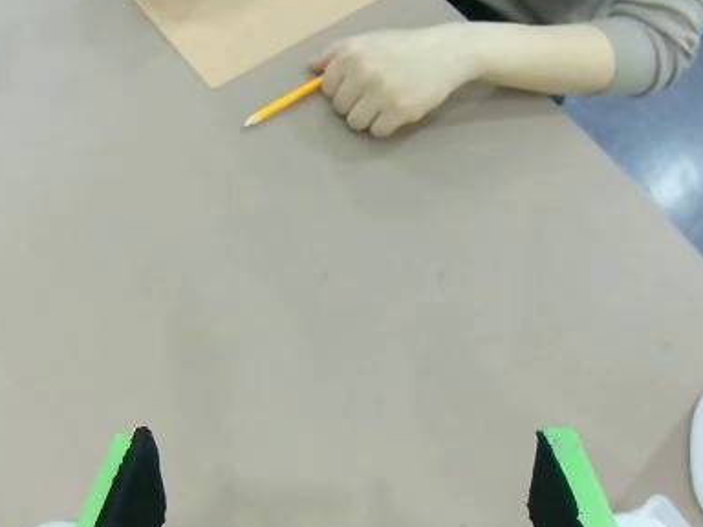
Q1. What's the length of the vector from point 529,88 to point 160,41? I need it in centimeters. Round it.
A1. ~33 centimeters

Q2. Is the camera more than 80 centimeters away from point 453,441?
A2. No

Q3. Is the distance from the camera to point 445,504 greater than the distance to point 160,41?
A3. No

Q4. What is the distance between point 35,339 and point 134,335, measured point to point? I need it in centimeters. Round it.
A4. ~8 centimeters

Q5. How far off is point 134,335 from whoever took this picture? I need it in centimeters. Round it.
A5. ~46 centimeters

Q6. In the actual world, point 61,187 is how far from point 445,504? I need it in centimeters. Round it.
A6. ~38 centimeters

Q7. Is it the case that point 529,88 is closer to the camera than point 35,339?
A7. No

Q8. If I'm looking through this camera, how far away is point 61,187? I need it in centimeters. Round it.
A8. ~50 centimeters

